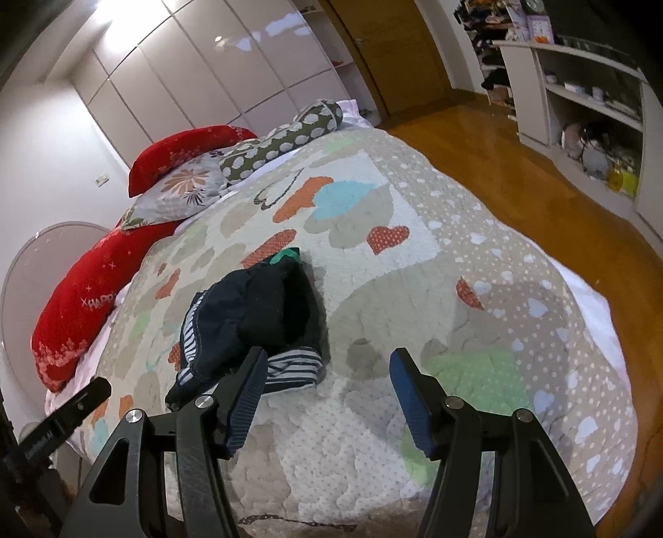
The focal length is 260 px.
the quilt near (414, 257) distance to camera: 22 cm
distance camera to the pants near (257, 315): 19 cm
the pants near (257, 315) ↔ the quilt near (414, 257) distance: 15 cm
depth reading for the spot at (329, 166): 42 cm
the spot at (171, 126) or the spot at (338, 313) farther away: The spot at (171, 126)
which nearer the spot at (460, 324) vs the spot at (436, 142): The spot at (460, 324)
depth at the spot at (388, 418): 15 cm
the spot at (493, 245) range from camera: 19 cm
